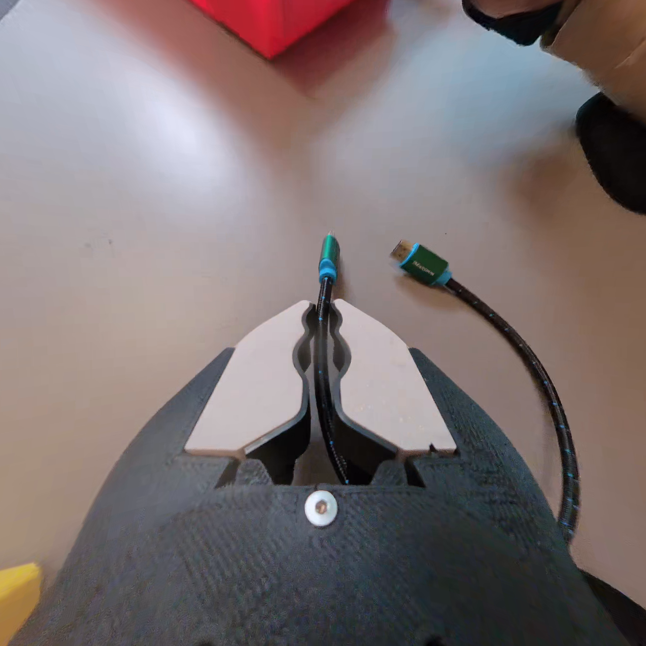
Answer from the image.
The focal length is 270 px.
range to the surface at x=261, y=318 (meters) = 0.169
the surface at x=217, y=11 depth value (meters) = 0.206
the surface at x=576, y=123 vs the surface at x=536, y=26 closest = surface at x=536, y=26
distance camera to the surface at x=457, y=168 (meters) = 0.219
